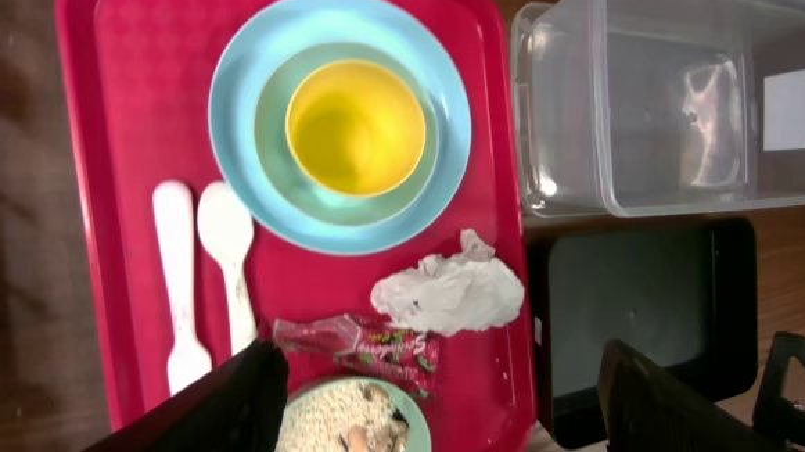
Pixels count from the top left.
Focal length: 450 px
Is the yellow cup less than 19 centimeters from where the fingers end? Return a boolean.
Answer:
False
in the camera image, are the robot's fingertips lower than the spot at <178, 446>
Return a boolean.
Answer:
False
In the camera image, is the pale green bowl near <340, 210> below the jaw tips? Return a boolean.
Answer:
False
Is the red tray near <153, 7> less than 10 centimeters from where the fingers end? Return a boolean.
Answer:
False
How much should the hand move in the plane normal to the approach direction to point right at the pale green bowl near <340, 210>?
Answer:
Left 7.5 centimeters, then down 7.5 centimeters
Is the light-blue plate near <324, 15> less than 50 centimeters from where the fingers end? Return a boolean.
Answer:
True
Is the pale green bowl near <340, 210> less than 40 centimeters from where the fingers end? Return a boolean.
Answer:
True
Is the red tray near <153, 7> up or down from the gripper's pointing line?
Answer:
Up
